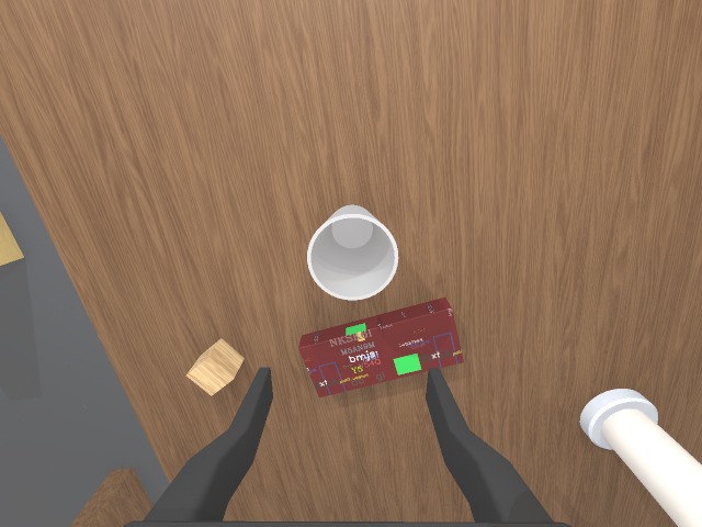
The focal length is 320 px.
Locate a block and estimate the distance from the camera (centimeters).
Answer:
[215,367], 37.2 centimeters

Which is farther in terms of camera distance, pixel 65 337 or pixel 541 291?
pixel 65 337

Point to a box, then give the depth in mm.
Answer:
(382, 347), 375 mm

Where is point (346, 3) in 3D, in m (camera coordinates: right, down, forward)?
(-0.004, -0.231, 0.287)

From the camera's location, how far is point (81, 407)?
5.151 feet

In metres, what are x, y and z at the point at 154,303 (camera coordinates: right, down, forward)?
(-0.237, 0.048, 0.388)

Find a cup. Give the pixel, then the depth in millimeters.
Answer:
(352, 255), 344 millimeters

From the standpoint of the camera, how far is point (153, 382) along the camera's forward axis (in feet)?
1.402

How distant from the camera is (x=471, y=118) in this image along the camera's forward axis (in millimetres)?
318

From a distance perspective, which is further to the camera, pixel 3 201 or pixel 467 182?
pixel 3 201

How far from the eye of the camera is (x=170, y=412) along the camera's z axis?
0.444 metres

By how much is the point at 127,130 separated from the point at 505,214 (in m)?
0.401

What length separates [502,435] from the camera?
459 millimetres

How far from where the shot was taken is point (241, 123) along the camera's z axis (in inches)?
12.59

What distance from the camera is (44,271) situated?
1327 mm

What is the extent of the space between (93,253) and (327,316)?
27.6cm

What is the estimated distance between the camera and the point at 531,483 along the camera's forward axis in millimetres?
492

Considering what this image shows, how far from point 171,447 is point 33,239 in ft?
4.406

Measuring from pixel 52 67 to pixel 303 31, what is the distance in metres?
0.240

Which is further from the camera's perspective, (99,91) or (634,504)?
(634,504)
